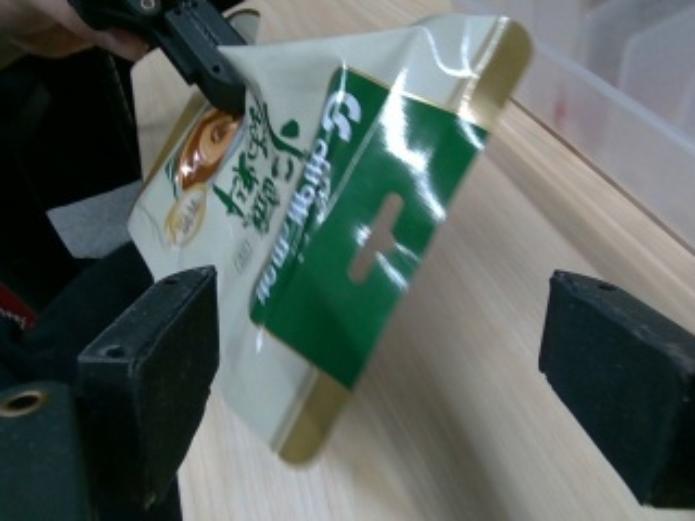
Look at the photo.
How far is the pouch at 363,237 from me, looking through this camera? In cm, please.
11.4 centimetres
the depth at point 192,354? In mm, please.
81 millimetres
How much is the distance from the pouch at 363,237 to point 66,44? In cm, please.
19.2 centimetres
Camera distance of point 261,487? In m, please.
0.169 metres
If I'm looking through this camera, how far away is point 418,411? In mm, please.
169 millimetres
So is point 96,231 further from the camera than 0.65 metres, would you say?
Yes
